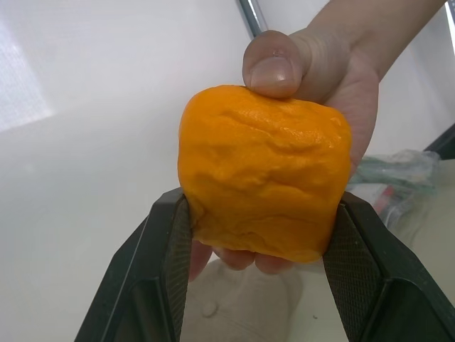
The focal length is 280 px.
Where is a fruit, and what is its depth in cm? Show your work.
Pixel: (264, 165)
Edge pixels: (178, 156), (344, 188)
Size in pixels = sqrt((344 - 178)^2 + (188 - 156)^2) = 169 px
True size ≈ 5.1 cm
Distance from the camera = focal length * true size / size in pixels = 280 * 5.1 / 169 = 8.4 cm
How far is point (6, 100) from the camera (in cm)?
45.1
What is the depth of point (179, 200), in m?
0.086
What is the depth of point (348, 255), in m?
0.075
